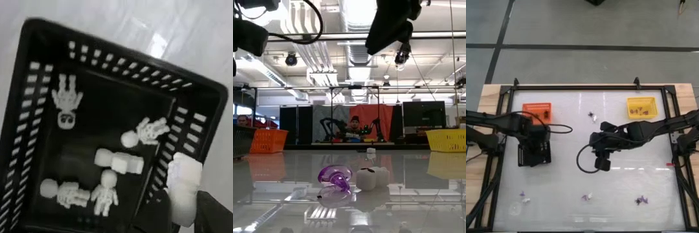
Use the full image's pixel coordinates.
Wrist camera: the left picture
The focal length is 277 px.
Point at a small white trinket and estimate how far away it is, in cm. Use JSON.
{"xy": [185, 184], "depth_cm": 10.9}
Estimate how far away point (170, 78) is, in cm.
16.2
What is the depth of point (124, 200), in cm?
21.5
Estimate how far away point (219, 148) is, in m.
0.23
